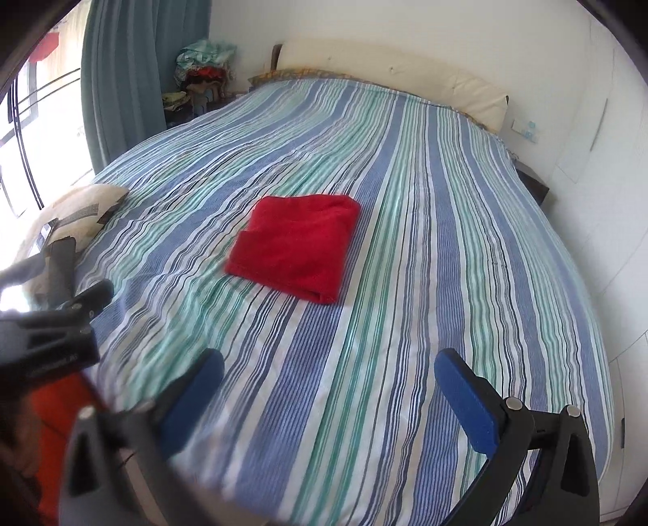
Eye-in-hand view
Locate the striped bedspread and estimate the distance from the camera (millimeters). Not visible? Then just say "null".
(425, 263), 446 millimeters
